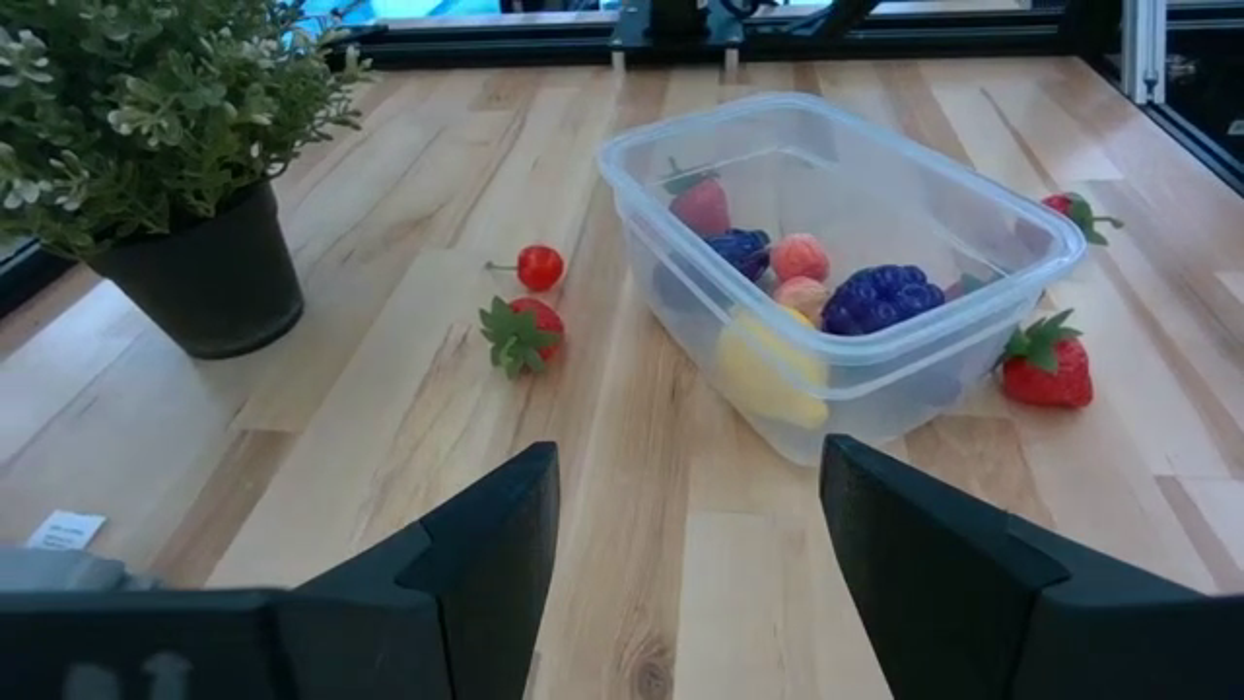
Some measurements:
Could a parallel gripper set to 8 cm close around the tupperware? No
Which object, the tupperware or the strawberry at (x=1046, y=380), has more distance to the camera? tupperware
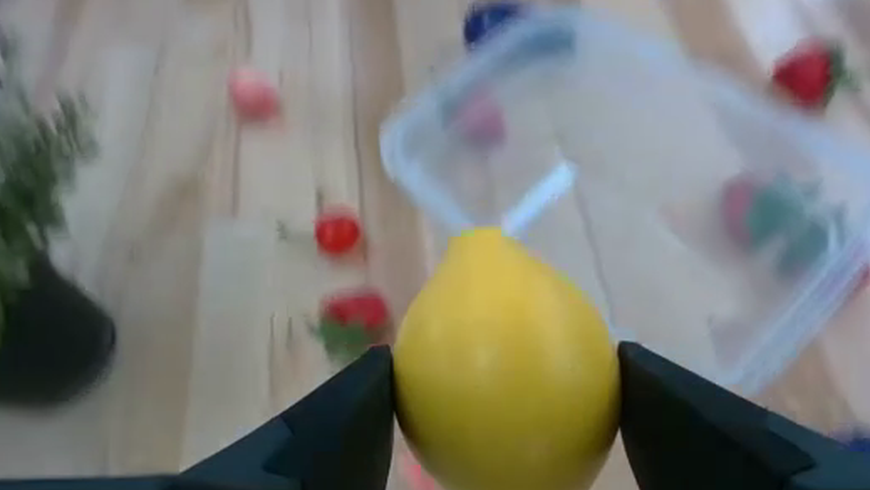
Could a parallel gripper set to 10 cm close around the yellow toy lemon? Yes
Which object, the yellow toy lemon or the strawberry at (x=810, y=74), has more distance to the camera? strawberry
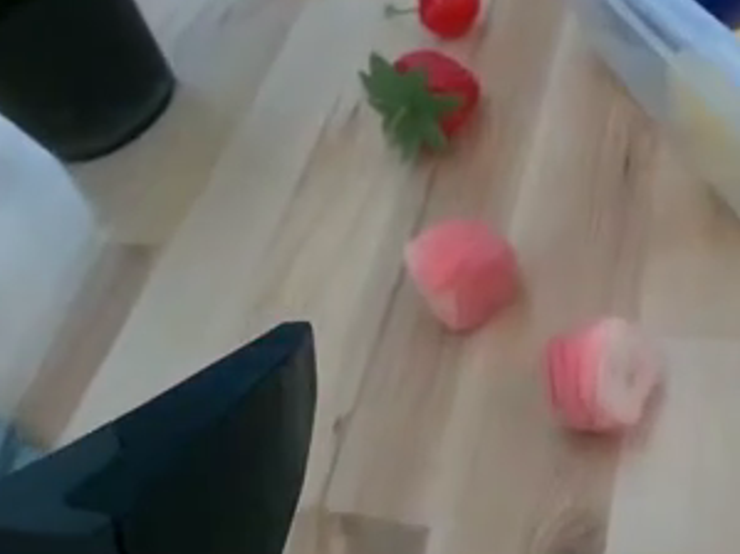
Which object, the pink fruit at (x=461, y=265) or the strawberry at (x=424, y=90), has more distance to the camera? strawberry
